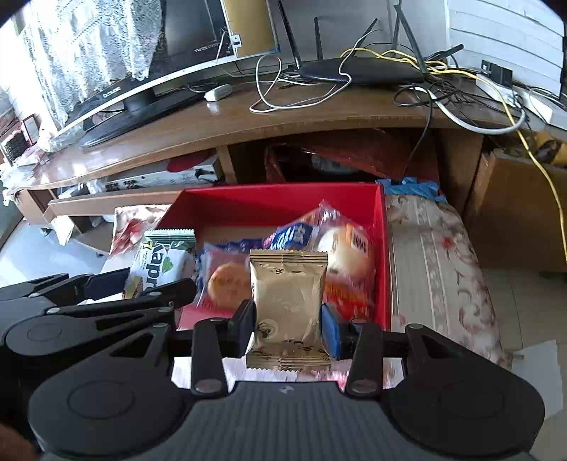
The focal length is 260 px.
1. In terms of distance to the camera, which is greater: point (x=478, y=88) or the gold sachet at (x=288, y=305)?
Point (x=478, y=88)
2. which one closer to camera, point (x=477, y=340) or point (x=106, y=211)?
Point (x=477, y=340)
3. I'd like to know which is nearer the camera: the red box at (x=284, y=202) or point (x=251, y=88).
The red box at (x=284, y=202)
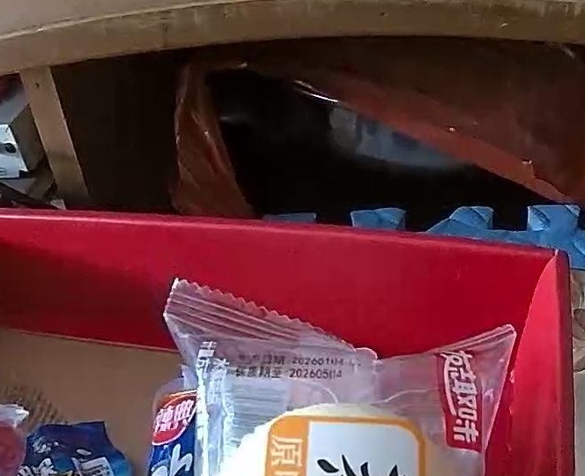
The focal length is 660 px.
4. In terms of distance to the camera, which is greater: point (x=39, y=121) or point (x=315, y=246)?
Point (x=39, y=121)
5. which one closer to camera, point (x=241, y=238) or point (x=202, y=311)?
Point (x=202, y=311)
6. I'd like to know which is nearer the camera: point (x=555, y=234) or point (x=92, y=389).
Point (x=92, y=389)
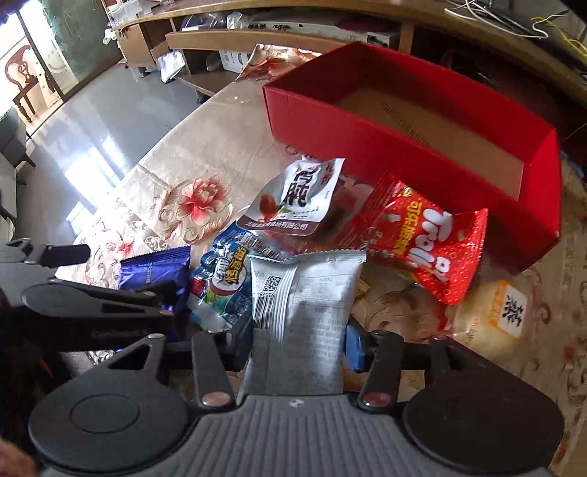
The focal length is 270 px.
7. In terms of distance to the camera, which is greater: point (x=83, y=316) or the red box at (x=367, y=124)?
The red box at (x=367, y=124)
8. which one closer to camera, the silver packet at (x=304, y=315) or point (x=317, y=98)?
The silver packet at (x=304, y=315)
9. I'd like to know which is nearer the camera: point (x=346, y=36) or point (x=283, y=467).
Point (x=283, y=467)
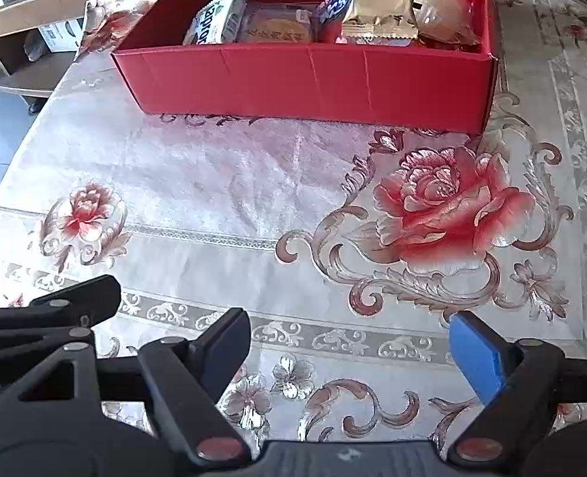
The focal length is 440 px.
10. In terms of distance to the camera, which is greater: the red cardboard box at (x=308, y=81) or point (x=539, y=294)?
The red cardboard box at (x=308, y=81)
